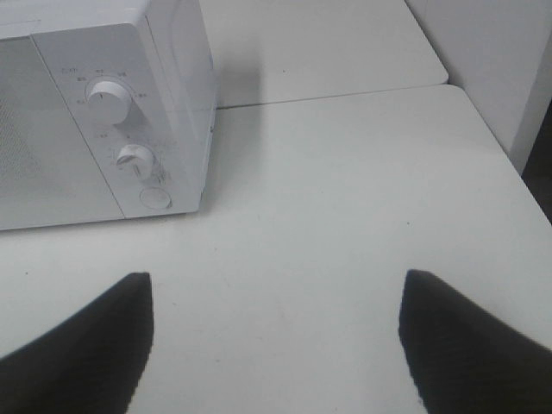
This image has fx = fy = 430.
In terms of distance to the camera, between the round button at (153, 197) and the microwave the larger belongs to the round button.
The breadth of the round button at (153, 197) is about 3.5 centimeters.
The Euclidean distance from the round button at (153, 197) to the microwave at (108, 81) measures 15.5 centimeters.
